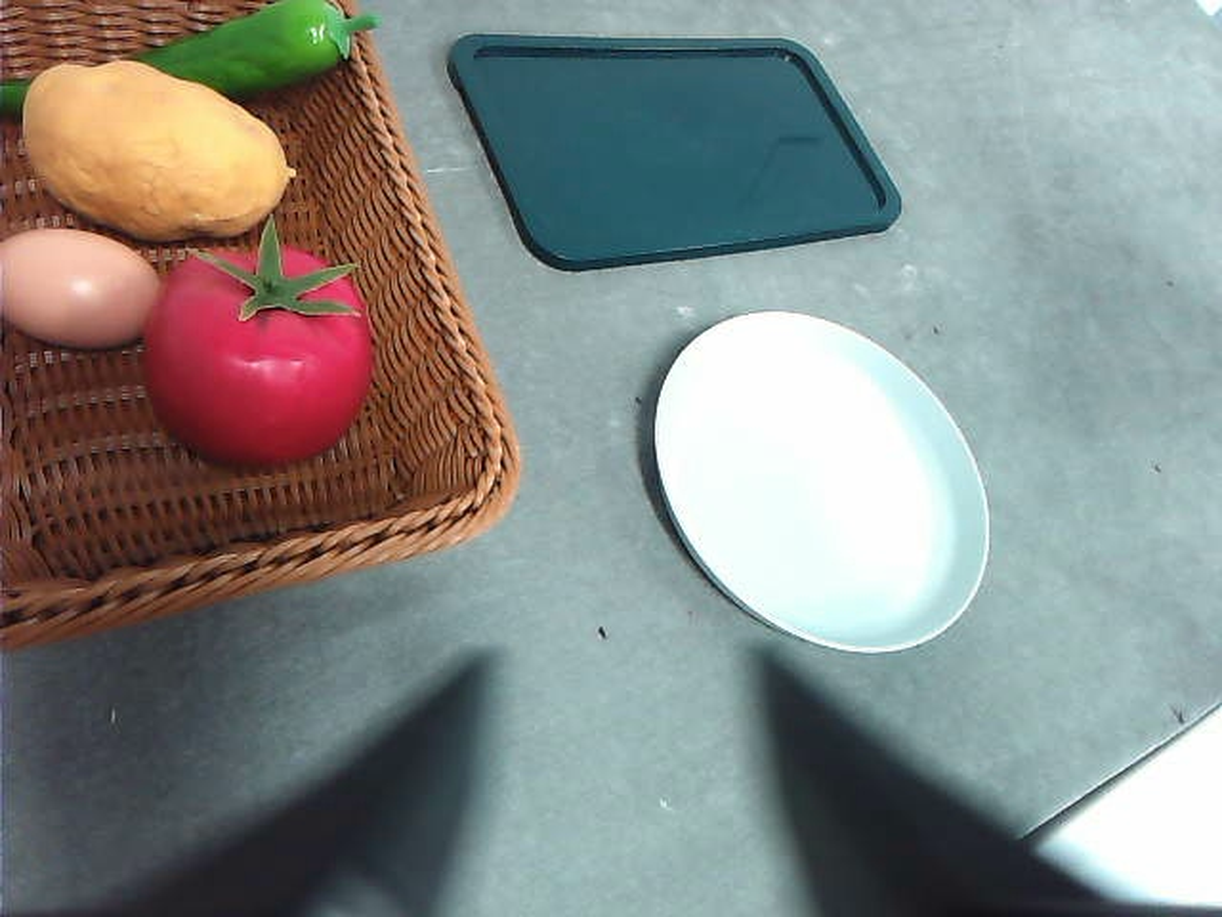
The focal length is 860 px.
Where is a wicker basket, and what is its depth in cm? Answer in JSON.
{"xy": [430, 411], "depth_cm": 34.7}
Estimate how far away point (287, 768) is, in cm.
30.8
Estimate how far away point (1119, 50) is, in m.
0.809
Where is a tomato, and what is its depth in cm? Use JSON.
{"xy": [258, 358], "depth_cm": 28.7}
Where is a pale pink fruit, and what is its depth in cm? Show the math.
Pixel: (71, 289)
Edge pixels: (80, 232), (80, 348)
Size in pixels = 348 − 232 = 116 px
True size ≈ 4.2 cm
Distance = focal length × true size ÷ size in pixels = 860 × 4.2 ÷ 116 = 31.1 cm
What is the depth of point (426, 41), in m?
0.499
